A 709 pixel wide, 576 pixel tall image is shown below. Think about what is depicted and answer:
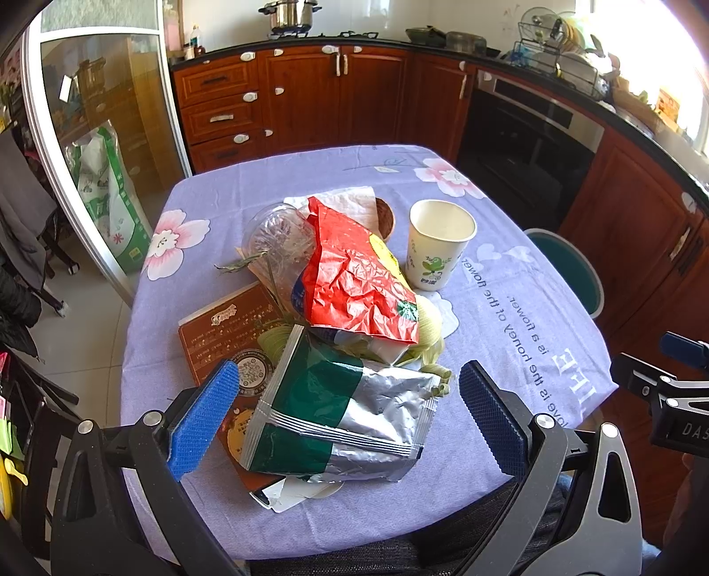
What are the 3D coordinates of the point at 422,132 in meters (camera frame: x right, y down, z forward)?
(0.414, -0.842, 1.260)

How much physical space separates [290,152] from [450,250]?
137.7 cm

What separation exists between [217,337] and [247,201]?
26.0cm

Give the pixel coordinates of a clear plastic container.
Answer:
(276, 239)

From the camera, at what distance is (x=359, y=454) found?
0.527ft

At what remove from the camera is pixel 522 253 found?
347mm

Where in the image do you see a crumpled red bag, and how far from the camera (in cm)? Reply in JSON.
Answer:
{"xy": [359, 284], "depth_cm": 17.2}

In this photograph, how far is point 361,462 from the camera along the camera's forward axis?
160 millimetres

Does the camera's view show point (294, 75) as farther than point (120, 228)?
Yes

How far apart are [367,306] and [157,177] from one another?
1.154m

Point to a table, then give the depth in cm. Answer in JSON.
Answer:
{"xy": [509, 336], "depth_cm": 25.8}

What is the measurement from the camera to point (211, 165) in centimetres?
124.1

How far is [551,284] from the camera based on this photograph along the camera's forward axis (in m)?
0.310

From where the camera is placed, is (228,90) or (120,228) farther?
(228,90)

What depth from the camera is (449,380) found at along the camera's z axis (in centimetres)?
22.8

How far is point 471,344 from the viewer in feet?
0.831

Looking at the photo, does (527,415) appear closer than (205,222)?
Yes

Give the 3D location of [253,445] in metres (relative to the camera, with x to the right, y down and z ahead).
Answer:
(-0.060, 0.102, 0.148)

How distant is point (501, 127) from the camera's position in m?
0.755

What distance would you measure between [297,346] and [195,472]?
15.2 centimetres
